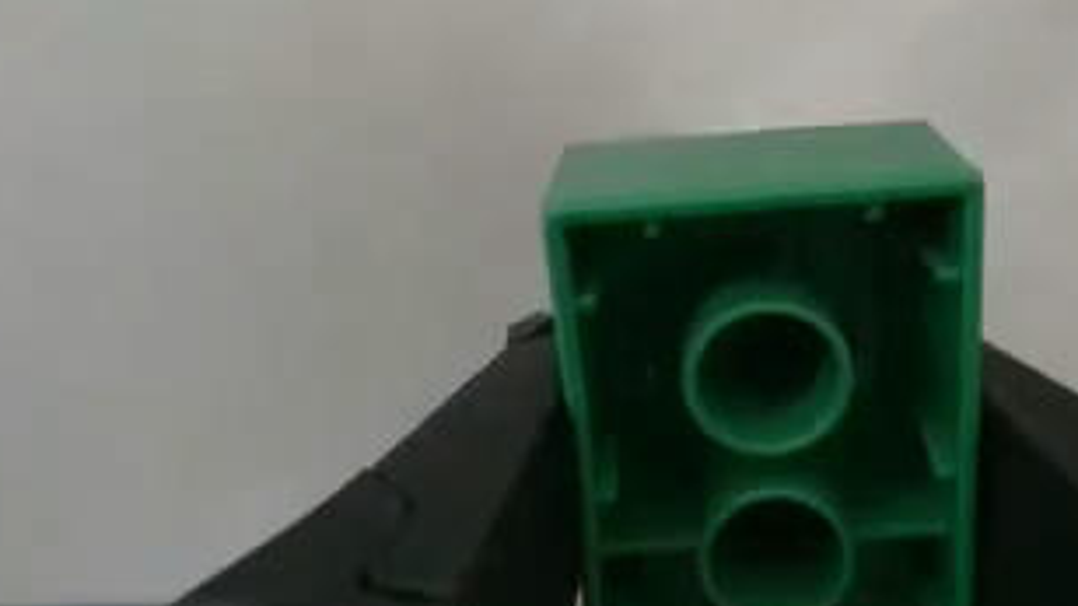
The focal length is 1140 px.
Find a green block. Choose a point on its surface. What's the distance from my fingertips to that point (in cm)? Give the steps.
Where the fingertips would meet: pixel (762, 377), depth: about 11.0 cm
Green block: pixel (761, 457), depth: about 8.9 cm
Forward = object depth - fingertip depth = 8.9 - 11.0 = -2.1 cm
Right of the fingertips: about -0.2 cm
Down from the fingertips: about 0.3 cm
Distance = sqrt(forward^2 + right^2 + down^2) = sqrt((-2.1)^2 + (-0.2)^2 + 0.3^2) = 2.1 cm
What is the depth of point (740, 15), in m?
0.179
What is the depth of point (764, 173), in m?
0.084
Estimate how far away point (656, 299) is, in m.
0.091
